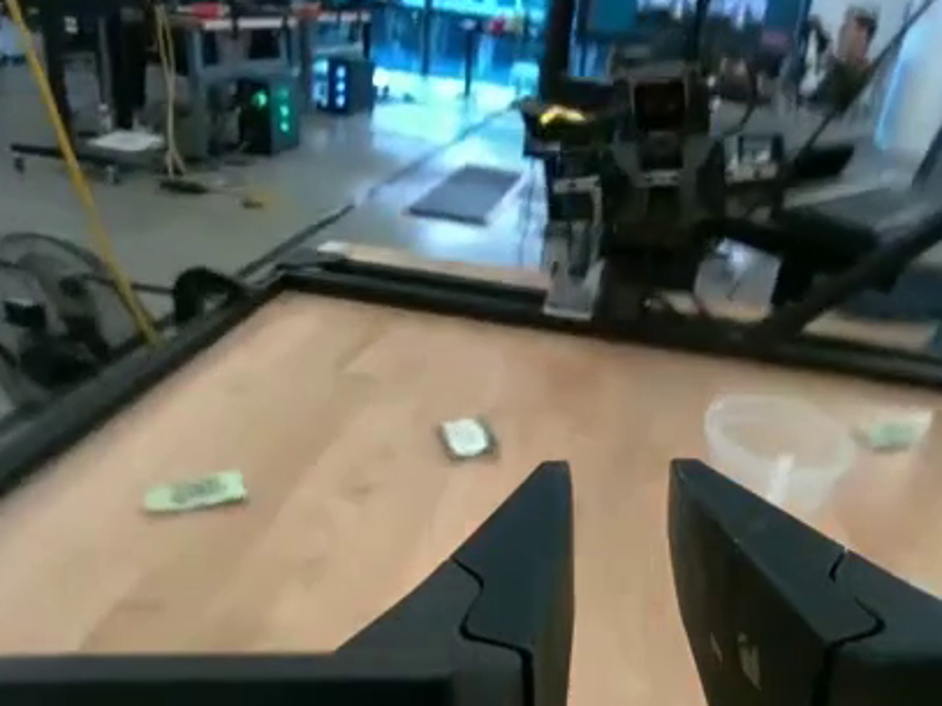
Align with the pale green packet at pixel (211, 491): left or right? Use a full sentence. Relative to the gripper, the pale green packet at pixel (211, 491) is on the left.
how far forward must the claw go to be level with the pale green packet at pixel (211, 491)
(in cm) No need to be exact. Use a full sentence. Only counting the approach direction, the pale green packet at pixel (211, 491) is forward of the fingertip plane by 32 centimeters.
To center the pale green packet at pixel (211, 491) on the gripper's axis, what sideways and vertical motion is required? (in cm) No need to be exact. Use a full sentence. In the gripper's own frame, pointing the fingers straight at the pale green packet at pixel (211, 491) calls for a shift of 23 centimeters left and 19 centimeters down.
